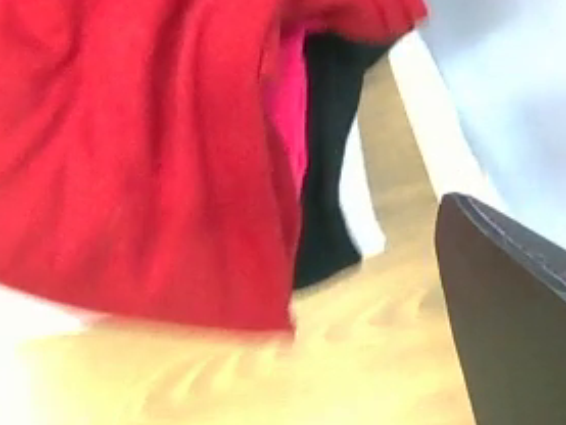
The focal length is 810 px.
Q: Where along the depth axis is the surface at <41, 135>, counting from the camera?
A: 281 mm.
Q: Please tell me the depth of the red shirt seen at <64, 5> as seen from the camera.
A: 283 mm.
